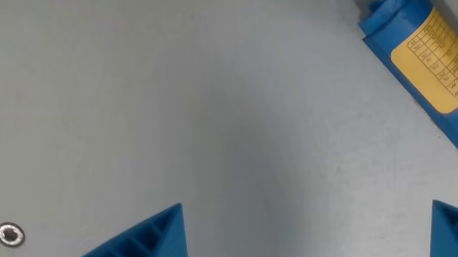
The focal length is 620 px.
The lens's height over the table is 36.7 cm.
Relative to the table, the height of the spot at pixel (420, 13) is 2.7 cm.
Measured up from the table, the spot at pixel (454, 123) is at 2.6 cm.
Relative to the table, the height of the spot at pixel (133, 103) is 0.0 cm.
